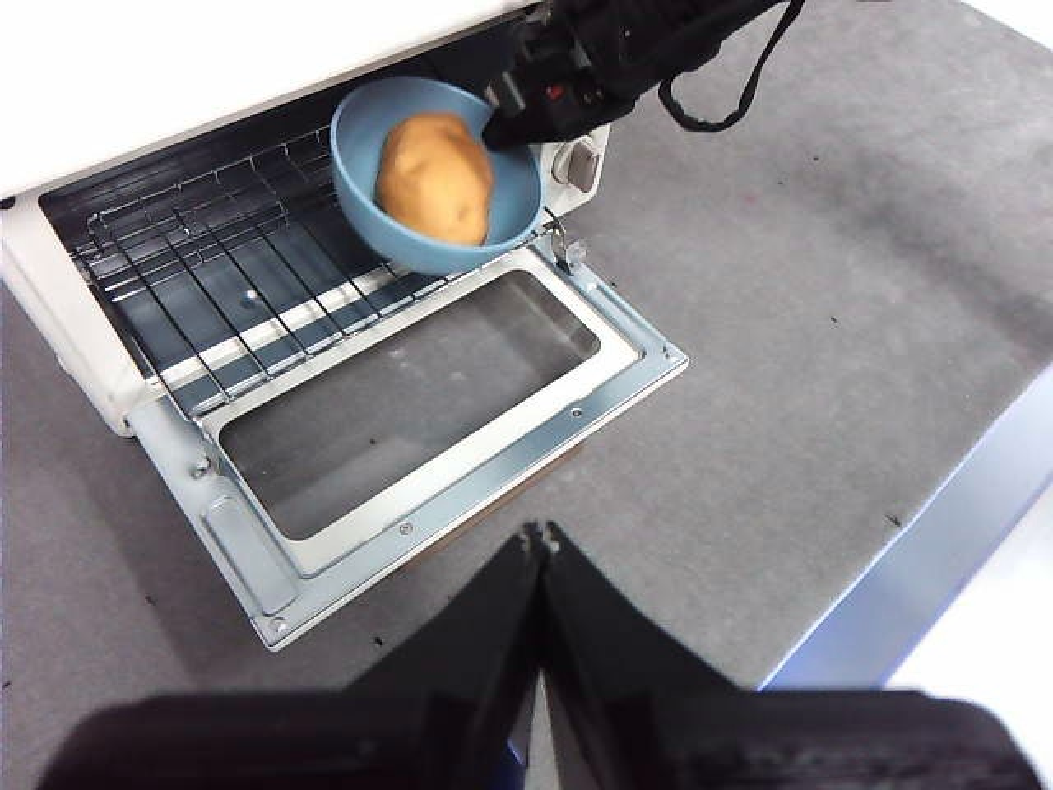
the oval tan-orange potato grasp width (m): 0.06
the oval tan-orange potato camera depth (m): 0.41
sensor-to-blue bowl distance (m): 0.42
